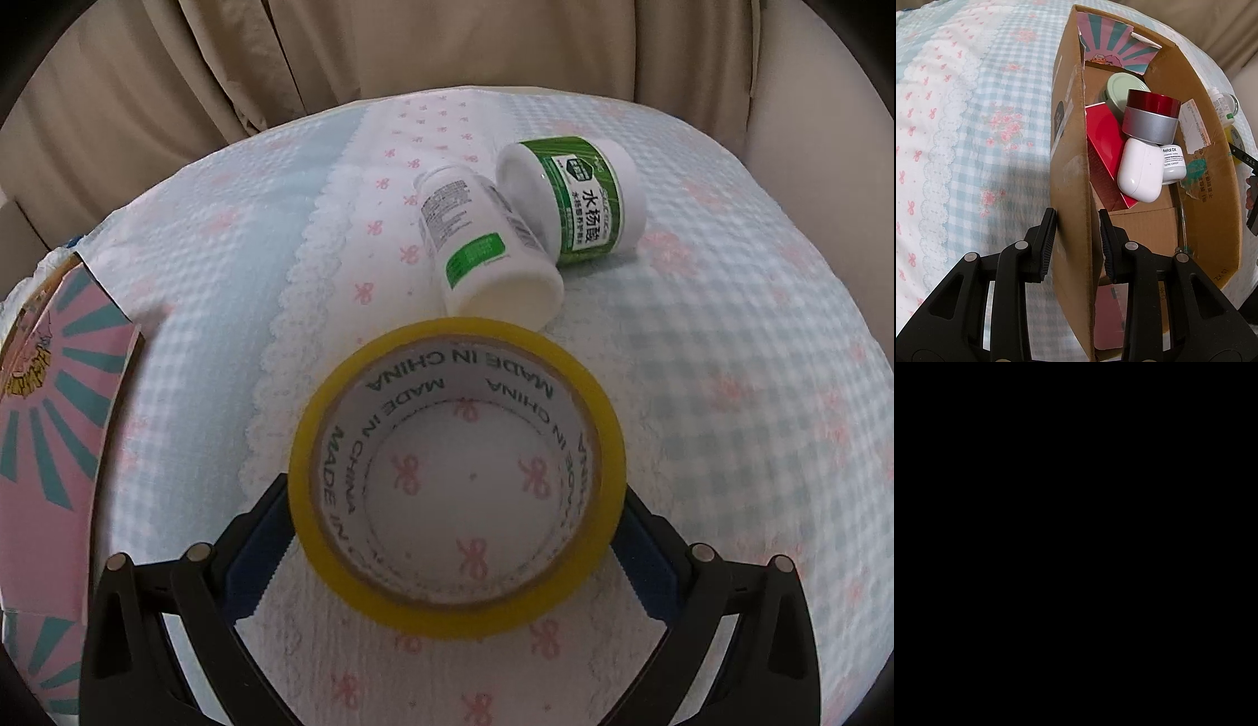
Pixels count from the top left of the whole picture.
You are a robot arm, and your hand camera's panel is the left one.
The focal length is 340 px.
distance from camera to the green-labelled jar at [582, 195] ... 12.1 cm
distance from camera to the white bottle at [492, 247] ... 12.0 cm
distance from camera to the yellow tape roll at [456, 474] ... 12.1 cm
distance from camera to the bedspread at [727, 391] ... 11.9 cm
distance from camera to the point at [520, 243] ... 12.1 cm
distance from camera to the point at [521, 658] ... 8.5 cm
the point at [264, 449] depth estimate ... 13.4 cm
